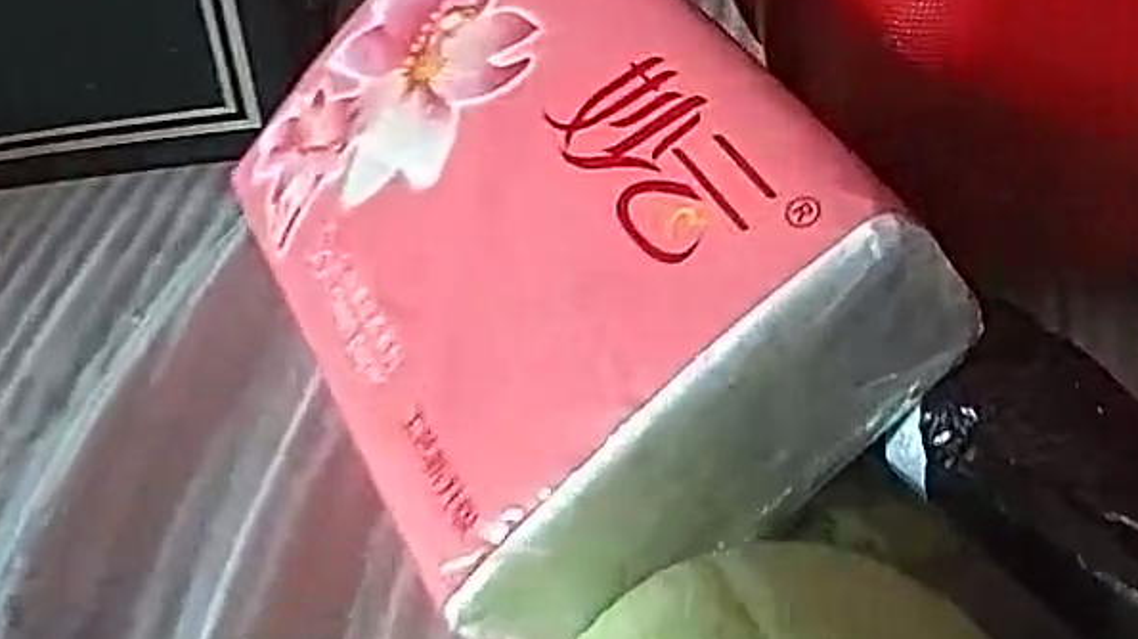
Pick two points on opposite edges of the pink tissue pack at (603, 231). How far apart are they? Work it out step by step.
Actual span ~ 8.1 cm
Edges: (366, 462), (765, 75)
Span in pixels = sqrt((765 - 366)**2 + (462 - 75)**2) = 556 px
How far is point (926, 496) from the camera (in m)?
0.173
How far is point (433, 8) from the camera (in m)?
0.191
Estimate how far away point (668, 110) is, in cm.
15.9
